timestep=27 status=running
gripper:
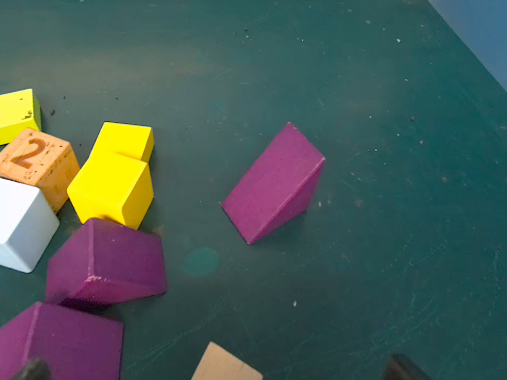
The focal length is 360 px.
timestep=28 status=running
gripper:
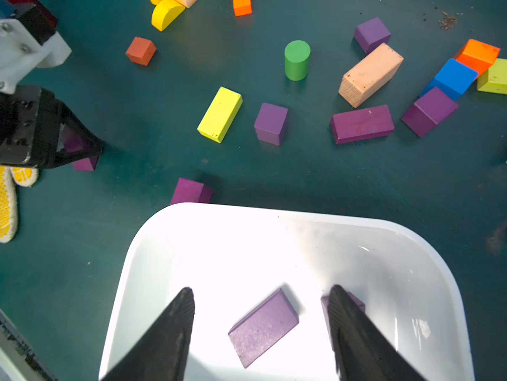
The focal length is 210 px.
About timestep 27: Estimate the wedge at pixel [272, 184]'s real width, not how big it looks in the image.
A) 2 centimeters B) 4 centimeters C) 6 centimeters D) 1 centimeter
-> B
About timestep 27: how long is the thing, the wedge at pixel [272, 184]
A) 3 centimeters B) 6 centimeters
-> B
